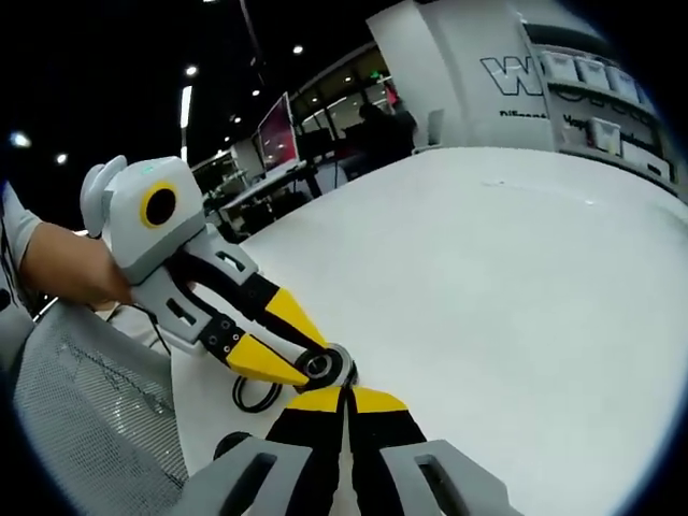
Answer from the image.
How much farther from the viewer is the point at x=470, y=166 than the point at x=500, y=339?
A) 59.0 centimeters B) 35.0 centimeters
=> B) 35.0 centimeters
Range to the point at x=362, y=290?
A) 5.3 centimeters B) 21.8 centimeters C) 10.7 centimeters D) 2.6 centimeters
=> B) 21.8 centimeters
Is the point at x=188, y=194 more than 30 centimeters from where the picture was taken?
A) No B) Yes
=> A) No
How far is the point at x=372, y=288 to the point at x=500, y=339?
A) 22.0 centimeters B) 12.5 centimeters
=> B) 12.5 centimeters
